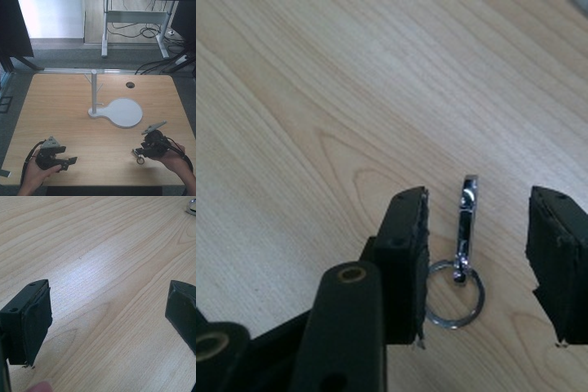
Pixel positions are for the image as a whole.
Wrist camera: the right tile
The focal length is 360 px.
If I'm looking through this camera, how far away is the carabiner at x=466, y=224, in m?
0.150 meters
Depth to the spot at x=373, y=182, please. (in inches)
7.0 inches
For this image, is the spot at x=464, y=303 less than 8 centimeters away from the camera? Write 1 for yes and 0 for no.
0
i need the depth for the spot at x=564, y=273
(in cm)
7.3 centimeters
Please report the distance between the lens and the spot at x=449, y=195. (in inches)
6.6 inches
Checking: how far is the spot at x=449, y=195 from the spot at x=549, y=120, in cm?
6.1 centimeters
